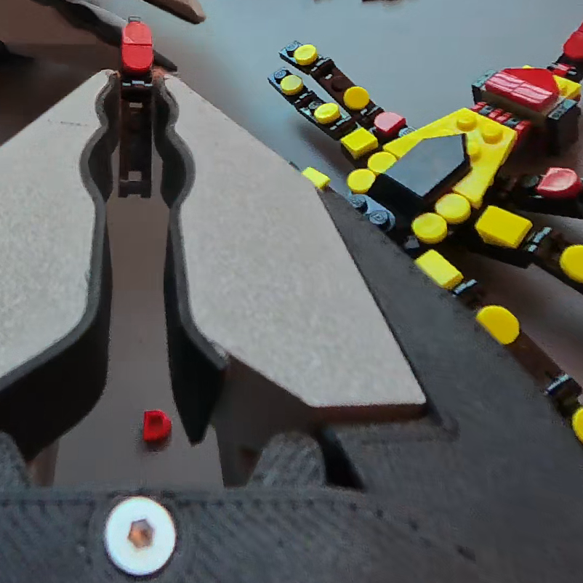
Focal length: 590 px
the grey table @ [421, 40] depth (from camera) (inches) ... 8.9
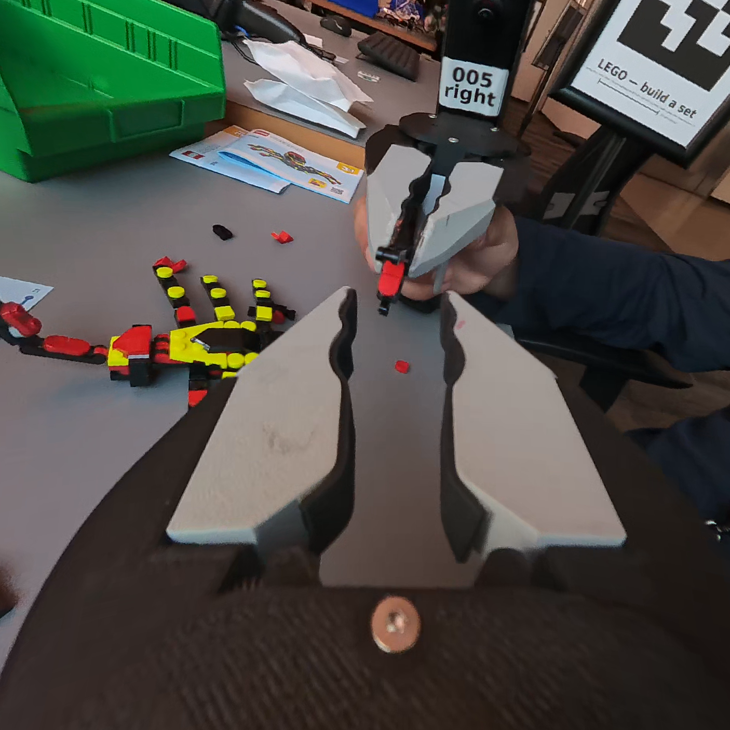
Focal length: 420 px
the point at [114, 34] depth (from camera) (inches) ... 16.0
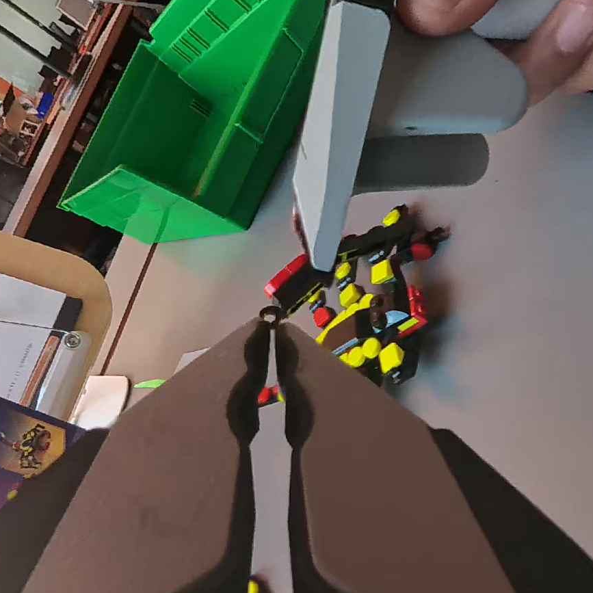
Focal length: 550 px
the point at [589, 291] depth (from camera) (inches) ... 7.2
